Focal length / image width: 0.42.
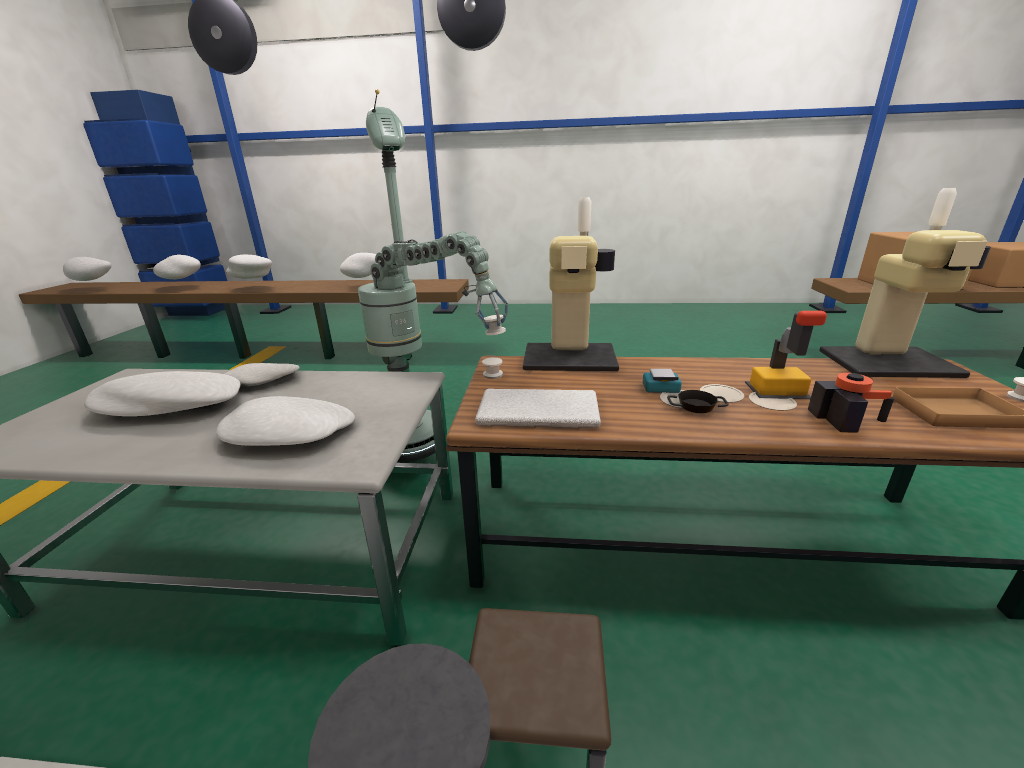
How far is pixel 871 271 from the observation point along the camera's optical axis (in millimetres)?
3824

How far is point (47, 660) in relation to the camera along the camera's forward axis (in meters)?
1.682

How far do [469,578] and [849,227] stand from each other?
18.880 ft

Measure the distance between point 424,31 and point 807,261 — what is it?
17.114 feet

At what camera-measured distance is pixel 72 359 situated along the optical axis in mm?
4688

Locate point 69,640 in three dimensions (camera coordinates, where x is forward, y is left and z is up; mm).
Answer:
(1755, 1717, -995)

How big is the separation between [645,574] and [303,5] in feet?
21.639

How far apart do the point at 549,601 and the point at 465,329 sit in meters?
3.784

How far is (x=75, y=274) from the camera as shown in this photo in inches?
169.20

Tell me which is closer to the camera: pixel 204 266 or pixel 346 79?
pixel 346 79

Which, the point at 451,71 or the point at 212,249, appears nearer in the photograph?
the point at 451,71

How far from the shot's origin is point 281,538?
2229 millimetres

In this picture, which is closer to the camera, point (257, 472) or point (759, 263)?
point (257, 472)

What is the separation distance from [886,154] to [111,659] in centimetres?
762.3

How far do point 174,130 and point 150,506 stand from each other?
5037 mm

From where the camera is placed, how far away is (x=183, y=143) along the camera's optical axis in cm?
545.2

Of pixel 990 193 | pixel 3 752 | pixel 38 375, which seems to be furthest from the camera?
pixel 990 193

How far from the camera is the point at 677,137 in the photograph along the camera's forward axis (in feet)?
17.265

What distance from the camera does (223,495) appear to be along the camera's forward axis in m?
2.552

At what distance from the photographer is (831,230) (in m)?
5.514

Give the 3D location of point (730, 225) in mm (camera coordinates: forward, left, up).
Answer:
(5597, -2703, 1961)

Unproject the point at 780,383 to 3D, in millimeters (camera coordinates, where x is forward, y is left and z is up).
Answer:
(1762, -1046, 2)

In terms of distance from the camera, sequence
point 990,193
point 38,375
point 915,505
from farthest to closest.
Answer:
point 990,193 > point 38,375 > point 915,505
